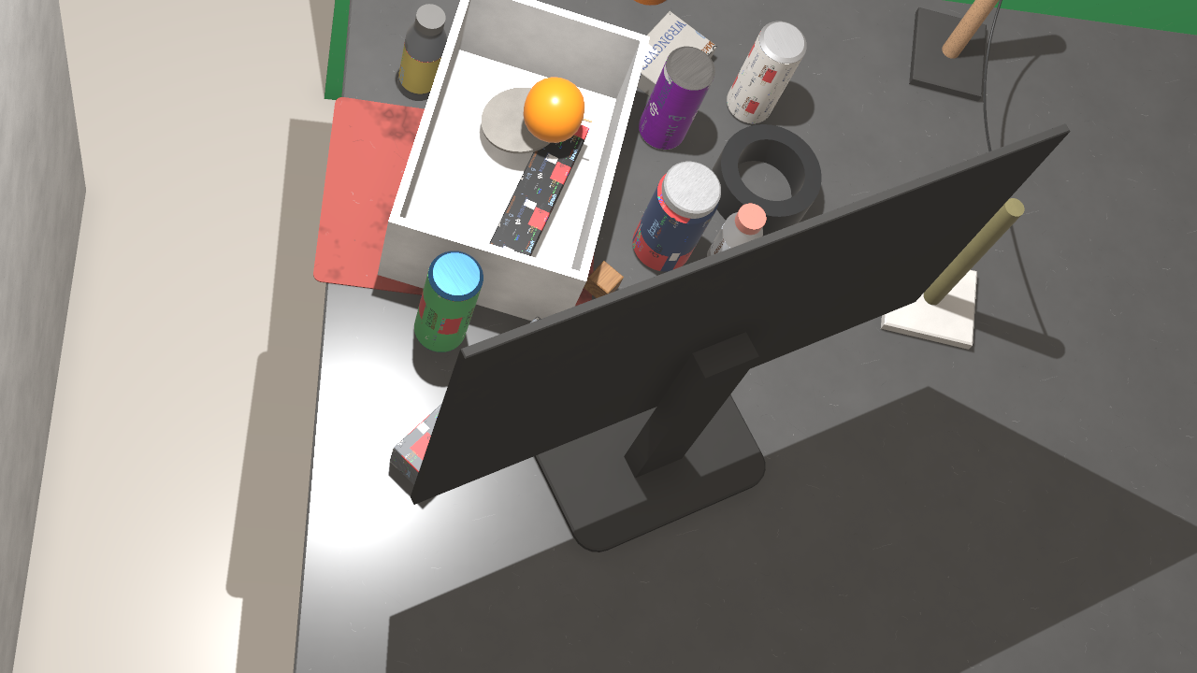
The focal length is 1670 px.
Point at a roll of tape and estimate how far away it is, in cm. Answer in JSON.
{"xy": [778, 155], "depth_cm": 185.4}
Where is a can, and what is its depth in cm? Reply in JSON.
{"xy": [448, 301], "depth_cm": 158.7}
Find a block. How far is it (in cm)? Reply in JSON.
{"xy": [603, 280], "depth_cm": 174.1}
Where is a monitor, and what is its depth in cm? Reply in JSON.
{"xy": [698, 353], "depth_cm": 144.7}
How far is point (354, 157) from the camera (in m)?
1.77
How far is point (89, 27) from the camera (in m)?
2.61
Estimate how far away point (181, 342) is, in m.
2.44
